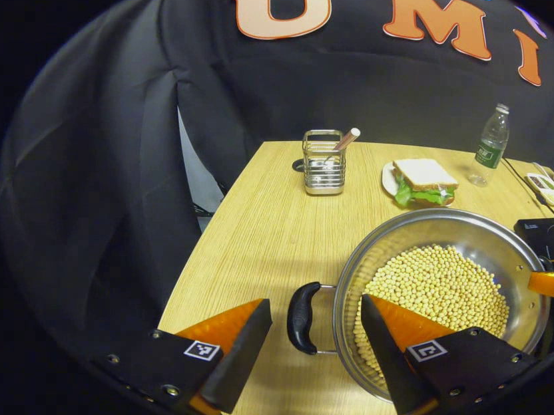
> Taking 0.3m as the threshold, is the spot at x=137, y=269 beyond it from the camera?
Yes.
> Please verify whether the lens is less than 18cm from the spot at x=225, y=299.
No.
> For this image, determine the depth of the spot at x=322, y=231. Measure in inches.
Approx. 12.2in.
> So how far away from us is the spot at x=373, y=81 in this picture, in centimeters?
Approx. 45.7cm.
